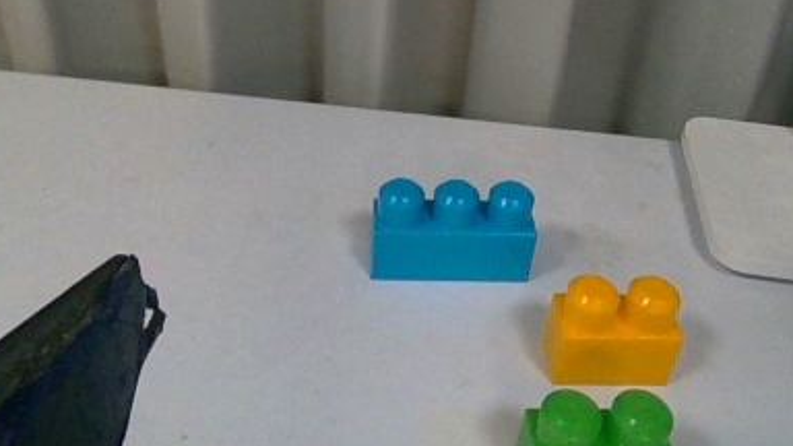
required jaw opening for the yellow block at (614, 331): 2.8 in
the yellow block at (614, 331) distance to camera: 16.7 in
